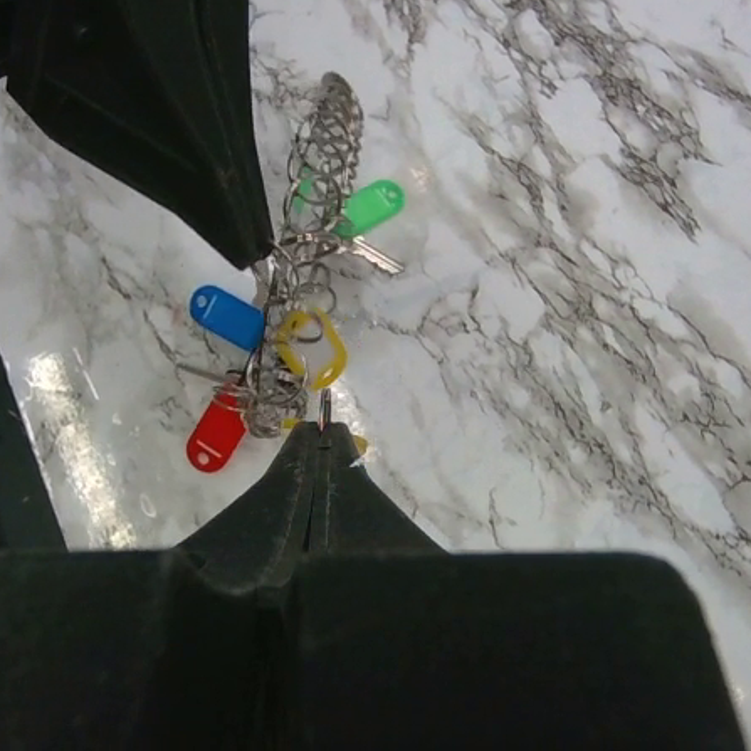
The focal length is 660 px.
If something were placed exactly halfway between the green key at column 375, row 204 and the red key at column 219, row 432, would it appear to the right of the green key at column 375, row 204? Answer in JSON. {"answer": "no"}
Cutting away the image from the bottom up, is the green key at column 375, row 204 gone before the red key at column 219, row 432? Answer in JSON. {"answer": "no"}
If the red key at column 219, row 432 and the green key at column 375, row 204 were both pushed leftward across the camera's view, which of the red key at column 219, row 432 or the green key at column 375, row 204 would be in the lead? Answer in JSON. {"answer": "the red key"}
